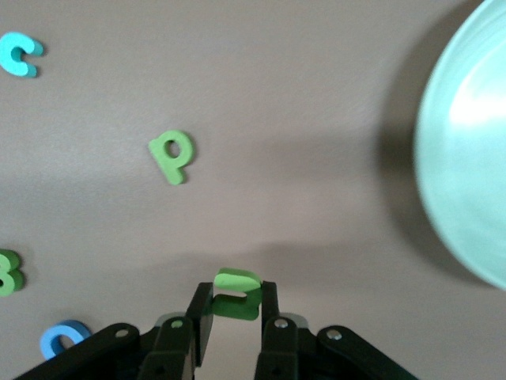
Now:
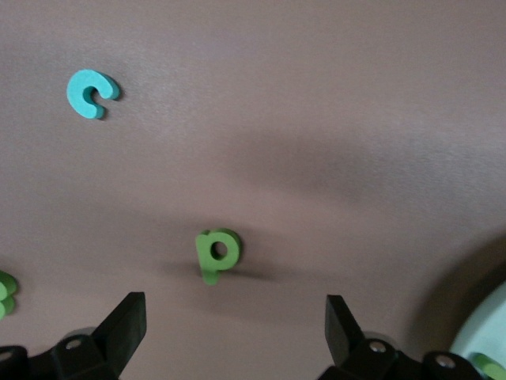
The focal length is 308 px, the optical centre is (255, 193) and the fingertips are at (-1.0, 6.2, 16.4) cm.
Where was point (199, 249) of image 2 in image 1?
[155, 153]
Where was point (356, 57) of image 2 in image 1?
out of view
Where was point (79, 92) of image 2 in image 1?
[6, 52]
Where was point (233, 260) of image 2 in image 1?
[188, 153]
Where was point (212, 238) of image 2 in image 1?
[163, 139]
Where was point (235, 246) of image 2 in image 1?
[186, 141]
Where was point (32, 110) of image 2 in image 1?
out of view
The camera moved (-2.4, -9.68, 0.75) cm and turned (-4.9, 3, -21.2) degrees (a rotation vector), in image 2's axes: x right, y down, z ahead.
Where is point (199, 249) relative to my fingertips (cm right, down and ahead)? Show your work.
Same point in image 1: (155, 153)
Lens distortion: small
Corrected for the turn = (155, 153) rotated by (4.9, -3, 21.2) degrees = (162, 88)
Parallax in y = 88 - 249 = -161 px
Pixels from centre = 88 - 193 = -105 px
Depth = (focal length × move down - pixels from centre × move ahead) / parallax = (308 × (-9.68) - (-105) × 0.75) / (-161) = (-2981.44 - (-78.75)) / (-161) = -2902.69 / (-161) = 18.0 cm
Right of the camera = (x - centre x) × depth / focal length = (199 - 255) × 18.0 / 308 = -3.3 cm
Down from the camera = (y - centre y) × depth / focal length = (249 - 193) × 18.0 / 308 = 3.3 cm
From the fingertips = (right, down, depth) - fingertips = (-3.3, 3.3, 18.0) - (-1.0, 6.2, 16.4) = (-2.3, -2.9, 1.6) cm
Between the fingers? no
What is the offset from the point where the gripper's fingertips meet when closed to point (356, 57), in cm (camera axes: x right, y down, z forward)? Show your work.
Same point in image 1: out of view, so can't triangulate
Estimated depth ≈ 16.3 cm
Right of the camera = (x - centre x) × depth / focal length = (356 - 255) × 16.3 / 308 = 5.3 cm
Down from the camera = (y - centre y) × depth / focal length = (57 - 193) × 16.3 / 308 = -7.2 cm
From the fingertips = (right, down, depth) - fingertips = (5.3, -7.2, 16.3) - (-1.0, 6.2, 16.4) = (6.3, -13.4, -0.1) cm
Between the fingers? no
